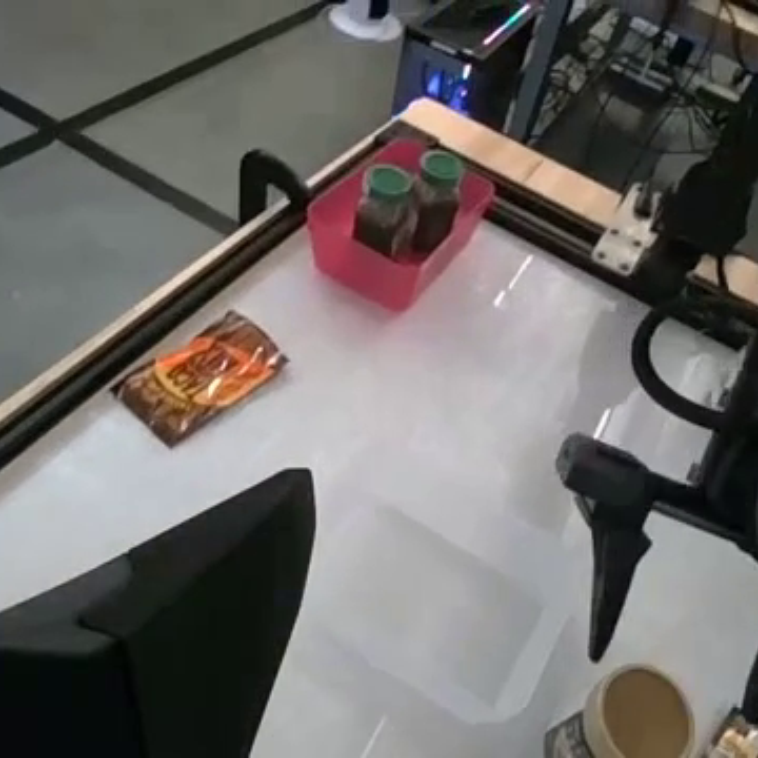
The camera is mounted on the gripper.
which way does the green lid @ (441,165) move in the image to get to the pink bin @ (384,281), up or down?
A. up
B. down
B
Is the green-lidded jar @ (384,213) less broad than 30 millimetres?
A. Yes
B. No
B
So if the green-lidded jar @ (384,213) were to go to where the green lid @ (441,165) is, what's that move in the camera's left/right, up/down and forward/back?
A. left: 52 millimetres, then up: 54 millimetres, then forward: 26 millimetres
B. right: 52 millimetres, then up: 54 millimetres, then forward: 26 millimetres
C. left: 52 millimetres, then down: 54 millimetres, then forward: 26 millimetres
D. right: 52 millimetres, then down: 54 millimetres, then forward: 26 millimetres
B
